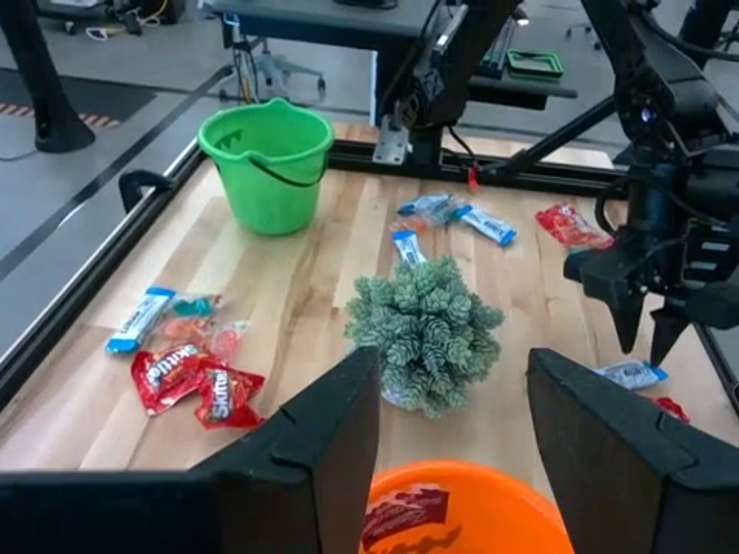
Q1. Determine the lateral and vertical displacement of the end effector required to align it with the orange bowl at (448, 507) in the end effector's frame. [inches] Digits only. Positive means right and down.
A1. (0.6, 7.6)

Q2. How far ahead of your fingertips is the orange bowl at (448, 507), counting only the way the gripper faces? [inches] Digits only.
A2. 6.3

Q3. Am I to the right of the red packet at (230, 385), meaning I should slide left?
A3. Yes

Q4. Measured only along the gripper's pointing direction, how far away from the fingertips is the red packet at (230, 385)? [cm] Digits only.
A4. 30.7

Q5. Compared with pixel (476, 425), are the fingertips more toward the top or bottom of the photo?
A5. Top

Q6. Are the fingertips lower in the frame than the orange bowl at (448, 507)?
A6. No

